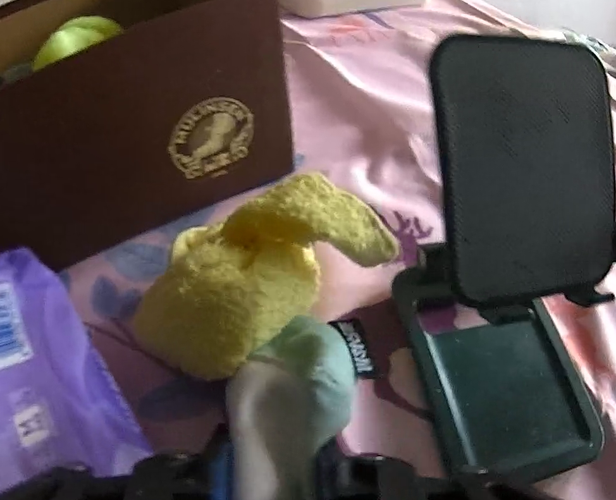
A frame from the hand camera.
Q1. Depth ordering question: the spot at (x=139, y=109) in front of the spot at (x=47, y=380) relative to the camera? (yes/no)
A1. no

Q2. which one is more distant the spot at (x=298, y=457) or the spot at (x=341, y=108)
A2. spot at (x=341, y=108)

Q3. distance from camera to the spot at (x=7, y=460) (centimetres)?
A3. 9.7

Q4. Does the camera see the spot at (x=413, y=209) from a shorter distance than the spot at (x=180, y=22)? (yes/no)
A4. no

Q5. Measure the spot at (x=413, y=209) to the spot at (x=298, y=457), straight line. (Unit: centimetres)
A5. 16.4

